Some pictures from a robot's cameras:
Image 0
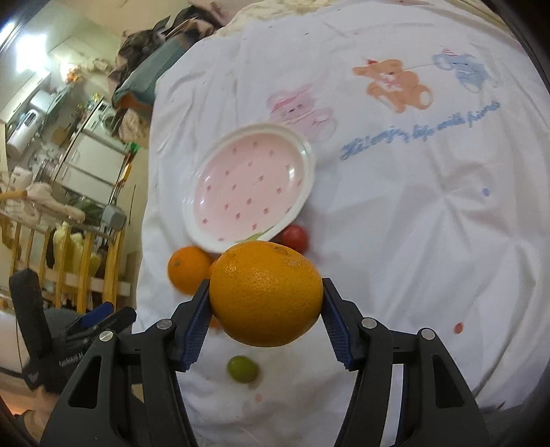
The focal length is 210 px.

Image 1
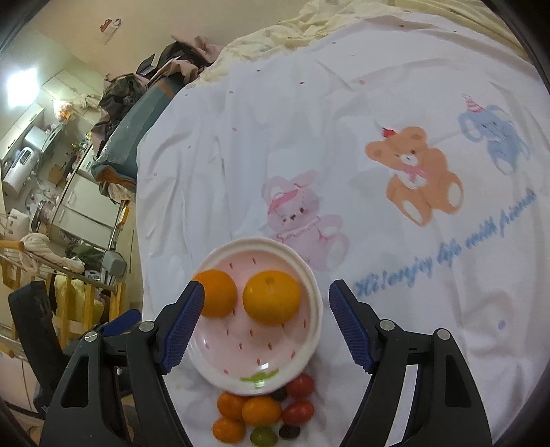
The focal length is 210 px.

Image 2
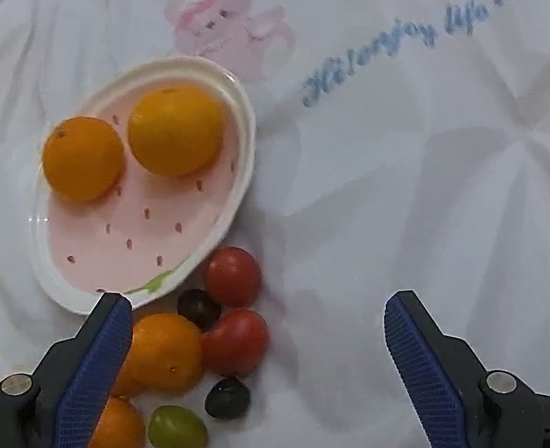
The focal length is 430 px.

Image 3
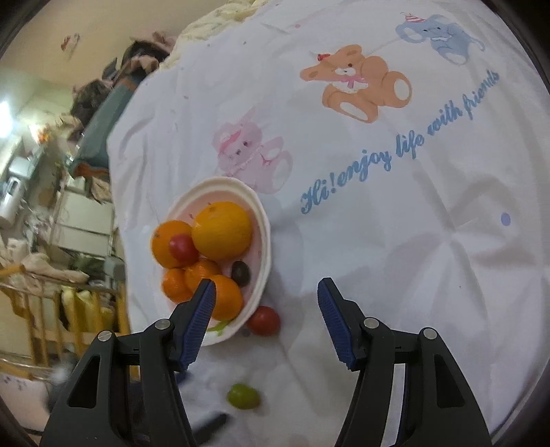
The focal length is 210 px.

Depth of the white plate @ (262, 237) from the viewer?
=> I'd estimate 19.6 centimeters.
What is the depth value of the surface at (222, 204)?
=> Roughly 20.7 centimeters from the viewpoint.
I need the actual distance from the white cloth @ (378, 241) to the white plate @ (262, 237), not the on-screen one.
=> approx 10.2 centimeters
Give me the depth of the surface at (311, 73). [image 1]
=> About 35.8 centimeters.
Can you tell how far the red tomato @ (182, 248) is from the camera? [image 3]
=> 21.0 centimeters or so.
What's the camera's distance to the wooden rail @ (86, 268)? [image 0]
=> It's about 108.1 centimeters away.
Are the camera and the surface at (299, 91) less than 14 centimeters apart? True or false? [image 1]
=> false
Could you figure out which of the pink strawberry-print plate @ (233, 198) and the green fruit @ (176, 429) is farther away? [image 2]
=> The pink strawberry-print plate is deeper.
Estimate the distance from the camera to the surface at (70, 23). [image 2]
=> 40.7 centimeters or so.
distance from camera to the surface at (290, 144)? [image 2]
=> About 24.7 centimeters.
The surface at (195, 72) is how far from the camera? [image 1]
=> Depth: 67.1 centimeters.
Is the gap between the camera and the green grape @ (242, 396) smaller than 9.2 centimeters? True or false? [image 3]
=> false
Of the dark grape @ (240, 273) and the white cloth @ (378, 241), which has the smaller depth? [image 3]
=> The white cloth is the nearer one.
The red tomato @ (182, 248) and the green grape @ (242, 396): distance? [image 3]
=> roughly 16.7 centimeters
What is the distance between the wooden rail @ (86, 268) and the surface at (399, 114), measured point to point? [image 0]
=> I get 175.3 centimeters.
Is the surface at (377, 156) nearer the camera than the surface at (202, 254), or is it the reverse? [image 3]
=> The surface at (377, 156) sits closer.
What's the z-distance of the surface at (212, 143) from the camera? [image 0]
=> Approximately 35.4 centimeters.
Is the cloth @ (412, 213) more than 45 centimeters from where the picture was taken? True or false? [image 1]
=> false
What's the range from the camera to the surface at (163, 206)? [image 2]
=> I'd say 28.5 centimeters.
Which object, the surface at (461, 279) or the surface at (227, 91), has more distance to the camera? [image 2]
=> The surface at (227, 91) is deeper.
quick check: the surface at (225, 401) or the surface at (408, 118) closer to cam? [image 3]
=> The surface at (408, 118) is nearer.
